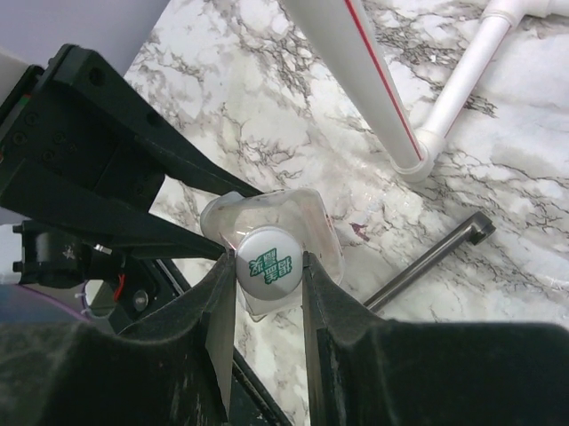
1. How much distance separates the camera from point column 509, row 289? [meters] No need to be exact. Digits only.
0.30
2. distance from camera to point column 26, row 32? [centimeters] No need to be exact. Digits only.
53
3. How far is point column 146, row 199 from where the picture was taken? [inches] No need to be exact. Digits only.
9
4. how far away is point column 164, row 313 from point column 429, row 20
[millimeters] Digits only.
417
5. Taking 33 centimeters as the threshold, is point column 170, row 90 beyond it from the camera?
Yes
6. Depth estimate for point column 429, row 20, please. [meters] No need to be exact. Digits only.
0.37
